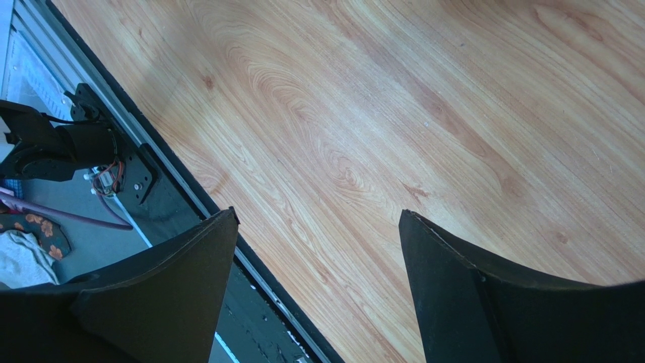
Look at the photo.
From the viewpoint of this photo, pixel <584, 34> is 0.21 metres away.
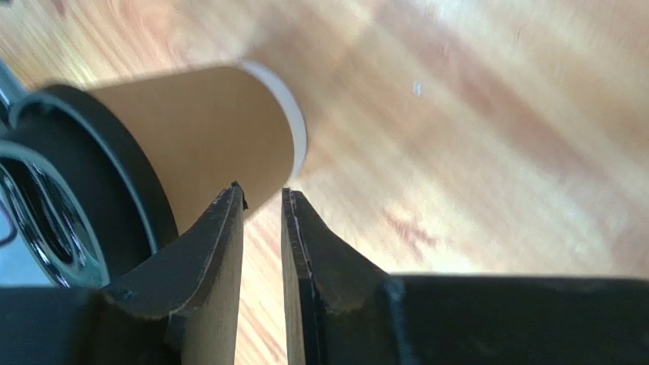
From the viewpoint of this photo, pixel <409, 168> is 0.19 metres away.
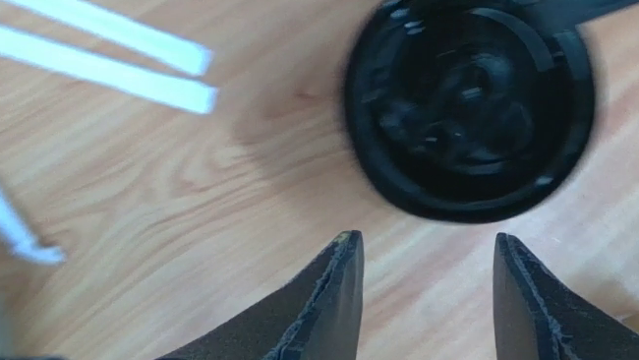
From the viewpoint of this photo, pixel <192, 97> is 0.32 metres away.
